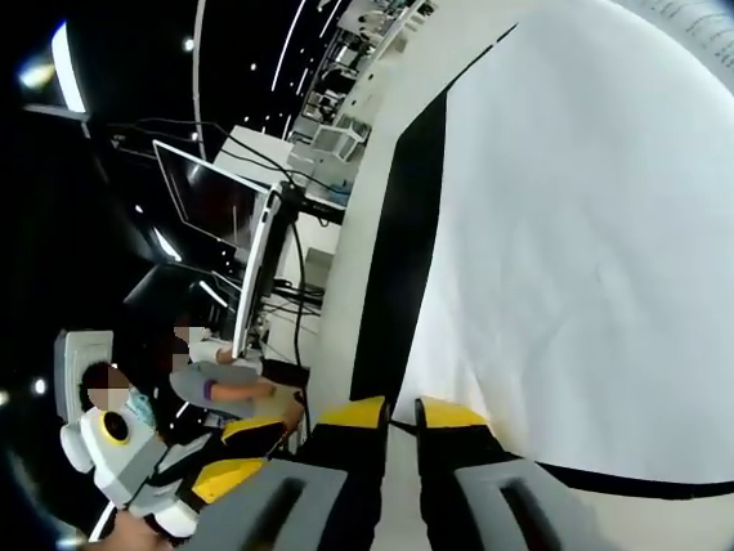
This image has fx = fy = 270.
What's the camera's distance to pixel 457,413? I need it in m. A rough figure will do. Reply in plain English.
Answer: Relative to the camera, pixel 457,413 sits at a depth of 0.09 meters.
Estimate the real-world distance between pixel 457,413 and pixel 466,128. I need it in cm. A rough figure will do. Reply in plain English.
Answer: Between pixel 457,413 and pixel 466,128, the distance is 19 centimeters.
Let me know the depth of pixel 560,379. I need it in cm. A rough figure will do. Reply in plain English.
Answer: The estimated depth of pixel 560,379 from the camera is 7 centimeters.
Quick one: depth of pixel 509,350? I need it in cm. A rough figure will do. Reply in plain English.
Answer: The depth of pixel 509,350 is 9 centimeters.
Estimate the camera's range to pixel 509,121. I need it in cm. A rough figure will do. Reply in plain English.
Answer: Pixel 509,121 appears at a camera distance of 13 centimeters.
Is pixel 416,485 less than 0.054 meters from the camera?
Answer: no
